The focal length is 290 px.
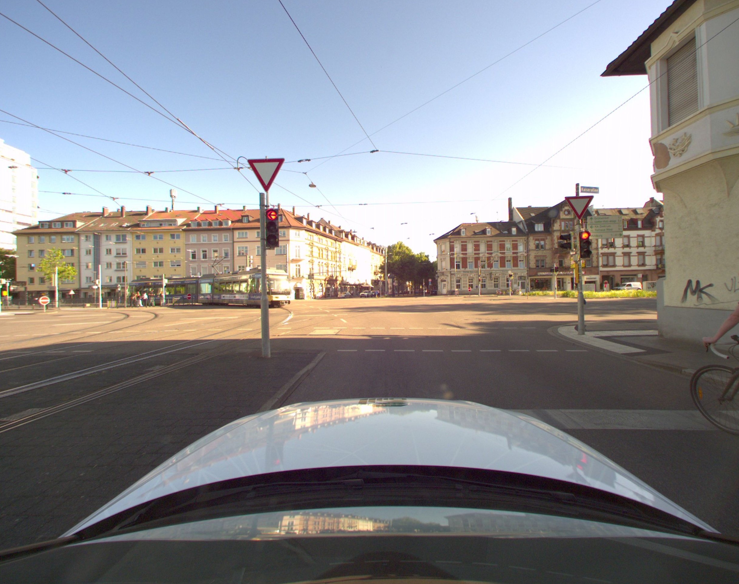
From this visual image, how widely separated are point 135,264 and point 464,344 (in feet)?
237

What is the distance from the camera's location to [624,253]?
55153 mm

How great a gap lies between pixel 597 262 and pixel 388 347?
65.5 m

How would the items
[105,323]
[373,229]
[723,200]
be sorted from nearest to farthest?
[723,200], [105,323], [373,229]

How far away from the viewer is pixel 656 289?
24.5ft

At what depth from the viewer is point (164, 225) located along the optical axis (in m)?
59.9

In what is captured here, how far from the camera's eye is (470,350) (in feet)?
22.8

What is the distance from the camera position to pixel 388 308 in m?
19.9

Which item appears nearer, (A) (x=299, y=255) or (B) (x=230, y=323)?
(B) (x=230, y=323)

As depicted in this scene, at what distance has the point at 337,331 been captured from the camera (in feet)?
32.6

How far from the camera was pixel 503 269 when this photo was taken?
185 feet

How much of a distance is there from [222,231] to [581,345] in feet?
209

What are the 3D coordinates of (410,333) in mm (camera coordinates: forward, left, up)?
(9471, -1346, -1319)

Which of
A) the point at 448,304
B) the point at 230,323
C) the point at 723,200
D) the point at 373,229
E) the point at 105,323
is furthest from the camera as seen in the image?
the point at 448,304

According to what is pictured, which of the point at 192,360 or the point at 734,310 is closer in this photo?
the point at 734,310

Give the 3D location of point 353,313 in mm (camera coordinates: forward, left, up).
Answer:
(16910, 911, -1214)

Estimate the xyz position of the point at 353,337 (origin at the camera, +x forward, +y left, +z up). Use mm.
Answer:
(8795, 455, -1340)

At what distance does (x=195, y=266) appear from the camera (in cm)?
5949

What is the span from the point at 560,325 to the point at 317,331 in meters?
8.80

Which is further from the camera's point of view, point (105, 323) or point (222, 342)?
point (105, 323)

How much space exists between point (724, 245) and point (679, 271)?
41.5 inches

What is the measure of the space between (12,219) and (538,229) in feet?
429

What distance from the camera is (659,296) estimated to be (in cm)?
747
